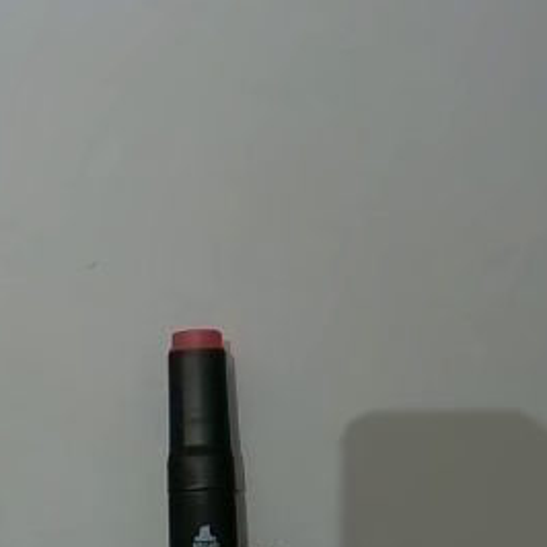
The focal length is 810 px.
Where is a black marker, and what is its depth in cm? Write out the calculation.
Pixel: (202, 469)
Opposite edges: (171, 538), (236, 535)
Span in the image = √((236 − 171)² + (538 − 535)²) = 65 px
True span ≈ 1.2 cm
Depth = focal length × true span / span in the image = 810 × 1.2 / 65 = 15.0 cm
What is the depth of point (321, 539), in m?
0.183
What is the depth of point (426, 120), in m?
0.211
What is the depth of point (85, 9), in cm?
22.8
